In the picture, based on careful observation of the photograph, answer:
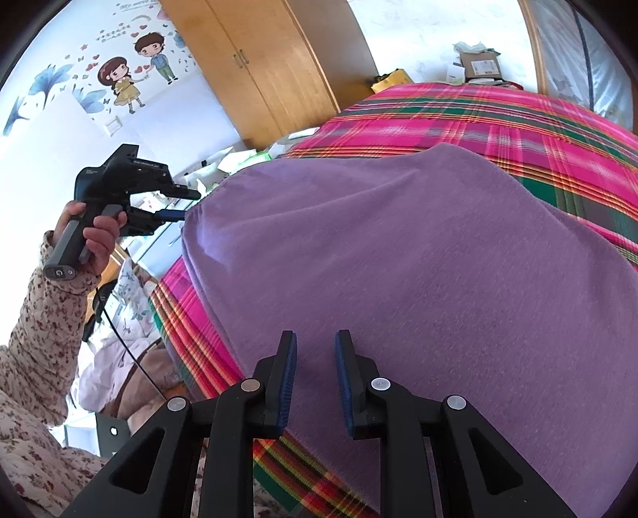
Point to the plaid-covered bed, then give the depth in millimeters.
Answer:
(499, 120), 224 millimeters

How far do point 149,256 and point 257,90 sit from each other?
996 mm

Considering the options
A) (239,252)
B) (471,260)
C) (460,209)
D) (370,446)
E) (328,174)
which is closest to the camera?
(370,446)

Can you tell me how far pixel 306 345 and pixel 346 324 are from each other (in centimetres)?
2.5

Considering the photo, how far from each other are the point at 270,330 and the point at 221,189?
0.806 feet

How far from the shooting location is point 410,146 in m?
0.24

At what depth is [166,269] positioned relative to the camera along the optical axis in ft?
2.96

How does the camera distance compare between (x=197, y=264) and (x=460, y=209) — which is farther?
(x=197, y=264)

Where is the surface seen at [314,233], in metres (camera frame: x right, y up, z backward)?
(-0.004, 0.030, -0.182)

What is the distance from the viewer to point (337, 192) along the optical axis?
20.9cm

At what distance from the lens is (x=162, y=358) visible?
1.739 feet

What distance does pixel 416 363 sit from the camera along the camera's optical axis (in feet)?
0.34

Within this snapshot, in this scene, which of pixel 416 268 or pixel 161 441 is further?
pixel 416 268

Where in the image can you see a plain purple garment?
(399, 255)

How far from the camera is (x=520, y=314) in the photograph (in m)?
0.09

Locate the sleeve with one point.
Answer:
(48, 319)

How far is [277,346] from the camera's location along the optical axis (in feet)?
0.45

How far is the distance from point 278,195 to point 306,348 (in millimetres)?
171

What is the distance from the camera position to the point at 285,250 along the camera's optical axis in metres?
0.19

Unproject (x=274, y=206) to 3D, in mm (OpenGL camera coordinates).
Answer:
(-44, 66, -234)
